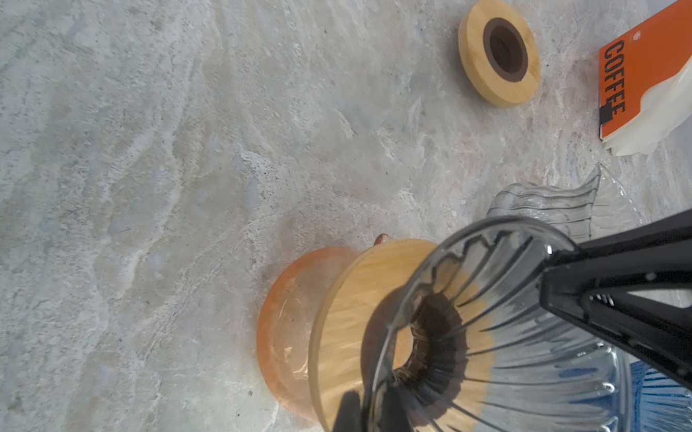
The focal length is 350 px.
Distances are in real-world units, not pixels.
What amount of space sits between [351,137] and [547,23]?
0.316 meters

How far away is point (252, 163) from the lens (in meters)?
0.242

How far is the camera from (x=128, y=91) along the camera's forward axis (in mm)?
217

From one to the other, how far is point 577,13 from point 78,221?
56.7cm

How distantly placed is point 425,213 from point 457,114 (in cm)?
10.2

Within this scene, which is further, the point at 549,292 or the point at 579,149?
the point at 579,149

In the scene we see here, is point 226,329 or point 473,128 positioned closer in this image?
point 226,329

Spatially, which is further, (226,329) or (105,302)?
(226,329)

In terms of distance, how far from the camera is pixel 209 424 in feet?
0.702

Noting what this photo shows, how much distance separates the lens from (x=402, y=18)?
311 millimetres

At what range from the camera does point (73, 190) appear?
20.1 centimetres

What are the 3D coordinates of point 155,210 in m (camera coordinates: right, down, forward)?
(-0.113, -0.003, 0.216)

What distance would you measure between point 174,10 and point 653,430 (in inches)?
19.78

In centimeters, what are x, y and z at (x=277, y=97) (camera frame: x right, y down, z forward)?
(-4.9, -8.1, 25.4)

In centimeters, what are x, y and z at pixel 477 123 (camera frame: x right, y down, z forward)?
(13.1, -8.6, 33.5)

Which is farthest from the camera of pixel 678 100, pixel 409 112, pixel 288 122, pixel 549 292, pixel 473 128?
pixel 678 100

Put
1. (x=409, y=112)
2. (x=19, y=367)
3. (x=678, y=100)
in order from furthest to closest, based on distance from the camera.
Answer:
(x=678, y=100) → (x=409, y=112) → (x=19, y=367)

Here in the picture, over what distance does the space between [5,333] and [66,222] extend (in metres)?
0.055

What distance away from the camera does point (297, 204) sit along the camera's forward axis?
251mm

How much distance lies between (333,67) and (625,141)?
1.239ft

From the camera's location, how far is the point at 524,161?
35.7 cm

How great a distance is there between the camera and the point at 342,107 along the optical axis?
27.5 cm

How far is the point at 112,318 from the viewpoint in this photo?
202mm
